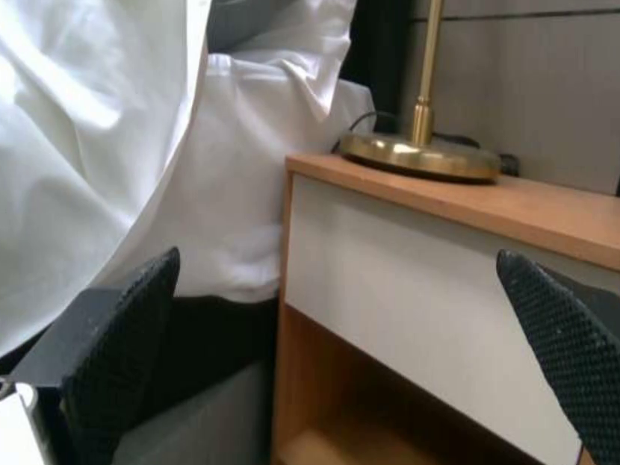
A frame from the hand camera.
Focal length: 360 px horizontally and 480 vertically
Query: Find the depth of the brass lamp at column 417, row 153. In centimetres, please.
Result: 45.7 centimeters
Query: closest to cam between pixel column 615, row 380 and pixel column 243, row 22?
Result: pixel column 615, row 380
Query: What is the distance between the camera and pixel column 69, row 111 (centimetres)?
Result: 26.7 centimeters
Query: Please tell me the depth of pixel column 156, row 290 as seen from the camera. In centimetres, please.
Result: 10.2 centimeters
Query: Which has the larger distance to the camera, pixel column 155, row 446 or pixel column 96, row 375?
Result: pixel column 155, row 446
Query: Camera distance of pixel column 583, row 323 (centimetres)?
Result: 8.5 centimeters
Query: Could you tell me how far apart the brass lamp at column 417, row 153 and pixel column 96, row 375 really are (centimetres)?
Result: 43.1 centimeters
